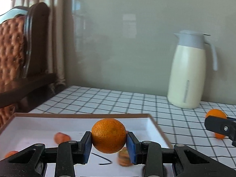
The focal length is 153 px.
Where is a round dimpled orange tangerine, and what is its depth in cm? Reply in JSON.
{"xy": [108, 135], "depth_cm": 13.4}
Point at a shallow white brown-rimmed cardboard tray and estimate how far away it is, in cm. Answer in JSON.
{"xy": [152, 123], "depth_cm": 32.7}
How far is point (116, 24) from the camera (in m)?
0.601
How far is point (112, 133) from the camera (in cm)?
13.5
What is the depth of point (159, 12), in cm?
53.7
